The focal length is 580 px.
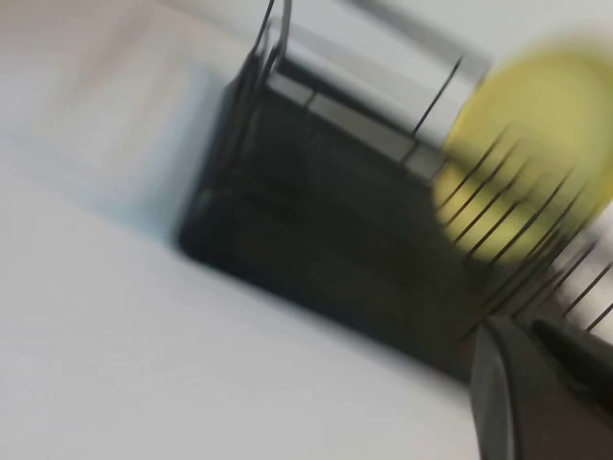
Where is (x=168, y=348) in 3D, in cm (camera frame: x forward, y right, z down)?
(31.5, -7.2, 6.0)

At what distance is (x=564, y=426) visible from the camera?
7.1 cm

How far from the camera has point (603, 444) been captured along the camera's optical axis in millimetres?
66

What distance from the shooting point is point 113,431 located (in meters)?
0.258

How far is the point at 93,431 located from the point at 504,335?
207mm

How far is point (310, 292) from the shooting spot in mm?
385

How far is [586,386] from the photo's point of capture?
3.33 inches

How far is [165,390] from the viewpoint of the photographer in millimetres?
292

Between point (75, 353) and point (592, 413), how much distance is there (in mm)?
252

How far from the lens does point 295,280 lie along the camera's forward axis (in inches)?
15.10

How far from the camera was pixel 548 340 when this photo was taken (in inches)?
3.95

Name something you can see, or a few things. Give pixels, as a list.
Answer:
- rack (317,219)

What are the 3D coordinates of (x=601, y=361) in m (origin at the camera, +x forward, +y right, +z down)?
(0.092, 0.047, 0.019)
